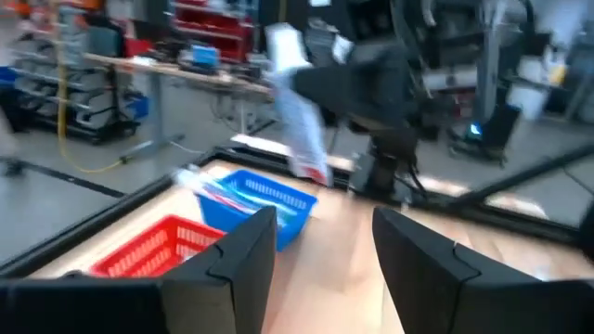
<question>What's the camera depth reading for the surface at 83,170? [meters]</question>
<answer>2.21</answer>
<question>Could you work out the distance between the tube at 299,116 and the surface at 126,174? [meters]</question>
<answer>2.43</answer>
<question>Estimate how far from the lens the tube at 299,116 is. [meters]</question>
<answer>0.18</answer>
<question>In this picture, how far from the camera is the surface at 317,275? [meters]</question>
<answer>0.40</answer>
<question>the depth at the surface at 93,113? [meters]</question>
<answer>2.54</answer>
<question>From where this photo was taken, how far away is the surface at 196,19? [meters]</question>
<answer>4.14</answer>
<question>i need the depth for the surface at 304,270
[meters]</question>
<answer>0.40</answer>
